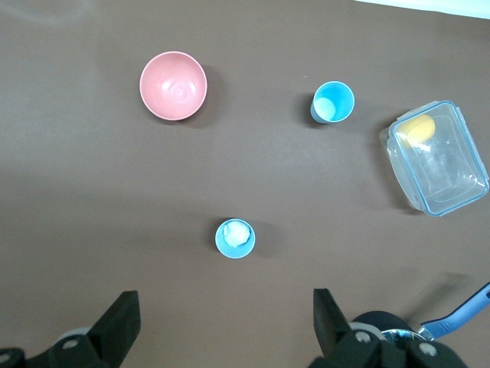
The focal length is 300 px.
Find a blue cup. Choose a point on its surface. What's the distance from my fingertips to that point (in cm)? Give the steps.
Where the fingertips would meet: pixel (227, 293), depth: about 16.4 cm
Blue cup: pixel (332, 105), depth: about 61.8 cm
Forward = object depth - fingertip depth = 61.8 - 16.4 = 45.4 cm
Right of the fingertips: about 19.0 cm
Down from the fingertips: about -22.7 cm
Straight-line distance = sqrt(forward^2 + right^2 + down^2) = sqrt(45.4^2 + 19.0^2 + (-22.7)^2) = 54.2 cm
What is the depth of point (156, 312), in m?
0.658
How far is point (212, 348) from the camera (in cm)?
66.2
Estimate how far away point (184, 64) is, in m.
0.594
